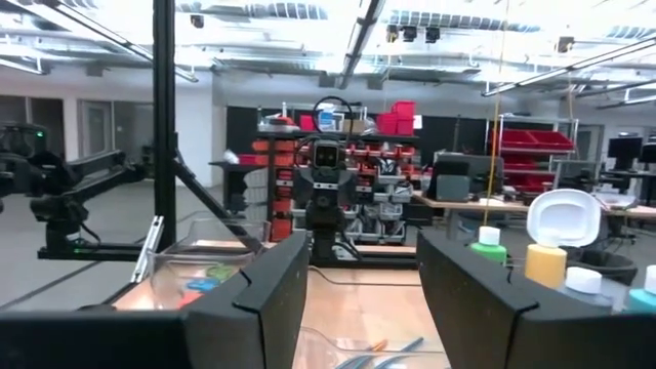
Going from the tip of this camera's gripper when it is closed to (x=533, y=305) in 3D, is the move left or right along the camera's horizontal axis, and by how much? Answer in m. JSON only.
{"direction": "right", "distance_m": 0.026}

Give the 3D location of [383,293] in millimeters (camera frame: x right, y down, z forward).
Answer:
(106, 211, 645)

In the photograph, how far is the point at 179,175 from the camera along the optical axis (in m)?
0.728

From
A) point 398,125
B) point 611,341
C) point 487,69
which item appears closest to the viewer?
point 611,341

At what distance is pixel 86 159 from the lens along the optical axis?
0.782 meters

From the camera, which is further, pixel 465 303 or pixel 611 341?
pixel 465 303

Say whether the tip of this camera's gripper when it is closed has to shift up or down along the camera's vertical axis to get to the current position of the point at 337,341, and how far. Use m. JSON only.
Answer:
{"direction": "down", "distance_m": 0.207}

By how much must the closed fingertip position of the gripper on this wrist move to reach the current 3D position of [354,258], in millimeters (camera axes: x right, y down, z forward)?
(47, 152, 664)

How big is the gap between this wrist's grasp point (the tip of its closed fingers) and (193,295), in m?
0.488

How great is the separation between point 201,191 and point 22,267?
316.0 cm

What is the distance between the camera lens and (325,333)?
49.5 cm

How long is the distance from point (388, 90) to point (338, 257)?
471.5 centimetres

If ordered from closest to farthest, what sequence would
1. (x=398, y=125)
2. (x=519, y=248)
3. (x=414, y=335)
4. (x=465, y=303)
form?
1. (x=465, y=303)
2. (x=414, y=335)
3. (x=398, y=125)
4. (x=519, y=248)

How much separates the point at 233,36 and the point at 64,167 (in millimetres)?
4265

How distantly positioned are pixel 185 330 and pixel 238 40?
498.7cm

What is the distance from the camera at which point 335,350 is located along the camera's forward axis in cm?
45.5

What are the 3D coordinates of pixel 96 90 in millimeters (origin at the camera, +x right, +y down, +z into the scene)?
(-3534, -1446, 4960)

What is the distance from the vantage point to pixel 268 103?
16.808 ft

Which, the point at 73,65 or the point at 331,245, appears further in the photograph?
the point at 73,65

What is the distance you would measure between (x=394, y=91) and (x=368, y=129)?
2.962 metres

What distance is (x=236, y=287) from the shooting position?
67 millimetres

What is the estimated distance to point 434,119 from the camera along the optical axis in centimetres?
500.0

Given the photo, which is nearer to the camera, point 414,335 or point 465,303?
point 465,303

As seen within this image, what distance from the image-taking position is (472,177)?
245.9 centimetres

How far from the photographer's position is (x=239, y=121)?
485.3 cm

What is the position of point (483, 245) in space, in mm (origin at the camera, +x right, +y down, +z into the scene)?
(226, 88, 485)

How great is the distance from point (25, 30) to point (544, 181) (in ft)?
22.789
